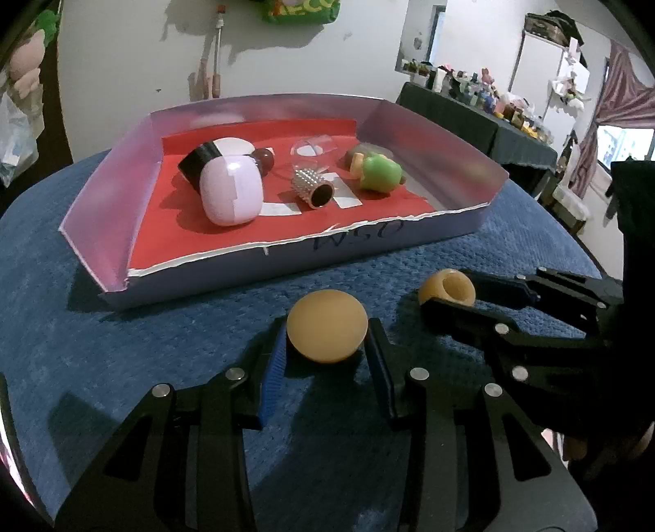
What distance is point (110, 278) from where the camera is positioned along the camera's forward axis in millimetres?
111

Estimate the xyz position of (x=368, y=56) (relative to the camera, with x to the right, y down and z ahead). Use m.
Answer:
(0.230, -1.083, 0.995)

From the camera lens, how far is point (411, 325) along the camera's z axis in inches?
5.55

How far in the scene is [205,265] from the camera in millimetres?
109

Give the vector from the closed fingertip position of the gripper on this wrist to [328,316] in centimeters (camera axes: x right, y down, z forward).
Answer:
(0.2, -1.0, -1.6)

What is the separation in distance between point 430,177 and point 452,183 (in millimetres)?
34

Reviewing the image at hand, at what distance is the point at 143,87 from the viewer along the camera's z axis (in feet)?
2.236

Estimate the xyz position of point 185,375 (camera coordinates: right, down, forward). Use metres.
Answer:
(-0.070, 0.057, 0.104)

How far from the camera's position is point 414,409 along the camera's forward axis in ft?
0.216

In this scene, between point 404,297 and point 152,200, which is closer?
point 404,297

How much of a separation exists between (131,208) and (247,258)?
13.6 centimetres

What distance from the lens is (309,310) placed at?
116 millimetres

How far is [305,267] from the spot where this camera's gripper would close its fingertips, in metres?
0.039

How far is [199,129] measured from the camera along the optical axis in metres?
0.242

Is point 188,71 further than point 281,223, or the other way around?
point 188,71

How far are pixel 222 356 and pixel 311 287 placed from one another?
0.215 feet

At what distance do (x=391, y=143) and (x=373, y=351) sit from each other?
298mm

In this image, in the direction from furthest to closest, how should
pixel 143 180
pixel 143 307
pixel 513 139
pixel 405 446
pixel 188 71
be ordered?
pixel 513 139
pixel 188 71
pixel 143 180
pixel 143 307
pixel 405 446

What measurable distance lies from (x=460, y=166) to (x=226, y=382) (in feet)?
0.872

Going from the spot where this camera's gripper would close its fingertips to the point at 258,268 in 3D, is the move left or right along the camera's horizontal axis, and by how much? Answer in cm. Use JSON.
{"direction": "left", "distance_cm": 3.5}

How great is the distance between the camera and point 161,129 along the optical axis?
0.220 m

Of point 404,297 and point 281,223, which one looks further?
point 281,223

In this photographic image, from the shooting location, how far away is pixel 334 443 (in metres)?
0.093

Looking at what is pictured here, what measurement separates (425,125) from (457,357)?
25.1 cm

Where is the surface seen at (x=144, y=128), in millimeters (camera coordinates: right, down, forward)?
(-188, -139, 186)

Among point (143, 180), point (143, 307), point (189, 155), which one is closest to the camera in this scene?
point (143, 307)

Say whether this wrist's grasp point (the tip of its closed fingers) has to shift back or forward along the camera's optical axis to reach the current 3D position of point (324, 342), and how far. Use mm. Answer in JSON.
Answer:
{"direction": "back", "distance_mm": 23}
